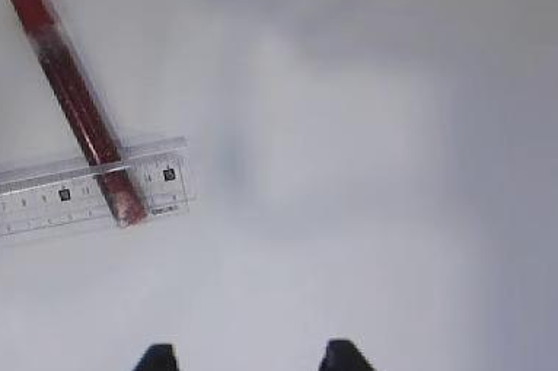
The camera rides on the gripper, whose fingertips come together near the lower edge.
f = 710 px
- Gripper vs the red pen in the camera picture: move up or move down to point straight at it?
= up
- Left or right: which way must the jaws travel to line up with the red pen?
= left
